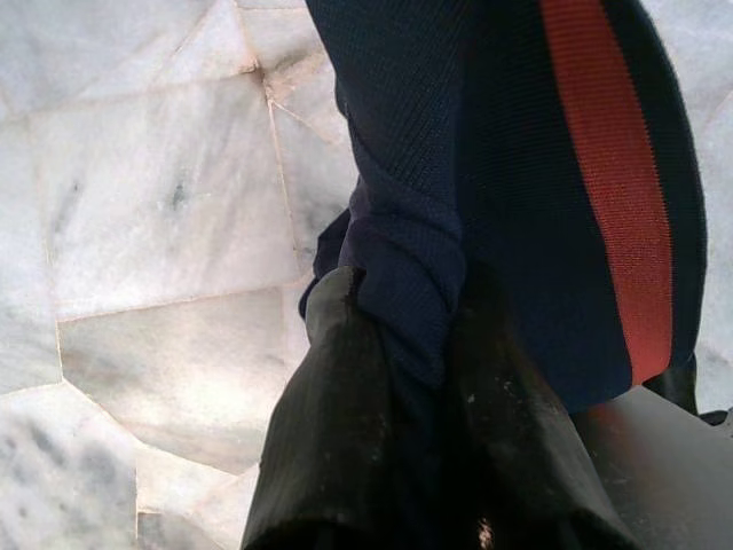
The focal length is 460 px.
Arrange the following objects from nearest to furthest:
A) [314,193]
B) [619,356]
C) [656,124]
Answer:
[656,124] → [619,356] → [314,193]

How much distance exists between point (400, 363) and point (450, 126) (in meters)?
0.04

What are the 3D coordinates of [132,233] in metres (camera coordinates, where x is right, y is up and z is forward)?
(-0.337, 0.059, 0.646)

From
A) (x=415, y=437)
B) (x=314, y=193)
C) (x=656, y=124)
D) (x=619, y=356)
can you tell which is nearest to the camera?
(x=415, y=437)

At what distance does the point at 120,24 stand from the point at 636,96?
0.77m

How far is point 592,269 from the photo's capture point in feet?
0.32

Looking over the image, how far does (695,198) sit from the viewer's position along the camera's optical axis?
0.09m

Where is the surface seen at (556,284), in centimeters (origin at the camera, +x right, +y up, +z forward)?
(4.1, -0.2, 10.0)

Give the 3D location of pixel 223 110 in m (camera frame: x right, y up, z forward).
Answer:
(-0.200, 0.228, 0.629)

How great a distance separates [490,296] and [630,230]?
41mm

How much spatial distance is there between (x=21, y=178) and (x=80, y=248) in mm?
139

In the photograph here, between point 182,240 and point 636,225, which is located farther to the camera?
point 182,240

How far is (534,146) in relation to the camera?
3.43 inches

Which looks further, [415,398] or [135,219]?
[135,219]

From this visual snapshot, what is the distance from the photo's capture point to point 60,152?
65.5 centimetres

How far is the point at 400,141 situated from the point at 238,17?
678 mm

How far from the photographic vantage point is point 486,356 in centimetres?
6.3

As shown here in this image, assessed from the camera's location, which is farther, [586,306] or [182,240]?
[182,240]

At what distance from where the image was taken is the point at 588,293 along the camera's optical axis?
0.10 m

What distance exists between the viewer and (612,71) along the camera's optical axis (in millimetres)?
81

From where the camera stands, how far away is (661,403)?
134 millimetres

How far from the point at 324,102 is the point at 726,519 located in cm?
59.9

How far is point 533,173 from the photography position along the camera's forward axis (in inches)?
3.53
